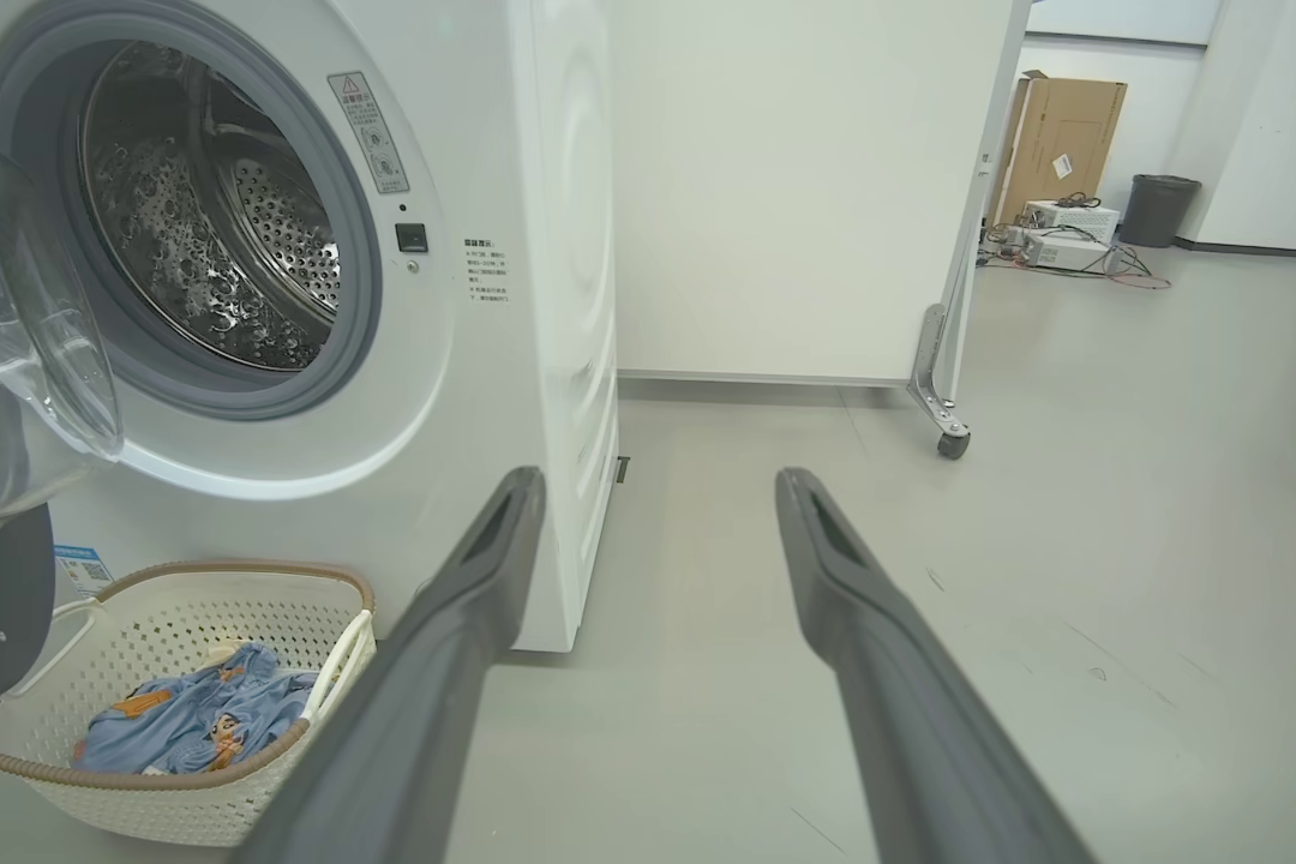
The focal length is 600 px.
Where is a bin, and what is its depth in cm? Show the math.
Location: (1159, 207)
Edges: (1128, 202), (1183, 218)
Size in the image = √((1183 - 1128)² + (218 - 202)²) = 57 px
True size ≈ 23.0 cm
Distance from the camera = focal length × true size / size in the image = 600 × 23.0 / 57 = 242.1 cm
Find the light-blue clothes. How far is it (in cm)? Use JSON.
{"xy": [192, 721], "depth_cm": 53.9}
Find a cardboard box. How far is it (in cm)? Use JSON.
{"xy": [1056, 131], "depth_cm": 255.6}
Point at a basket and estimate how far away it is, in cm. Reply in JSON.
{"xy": [147, 810], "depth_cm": 45.6}
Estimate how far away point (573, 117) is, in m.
0.539
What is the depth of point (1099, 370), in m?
1.435
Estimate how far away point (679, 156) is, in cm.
99.9
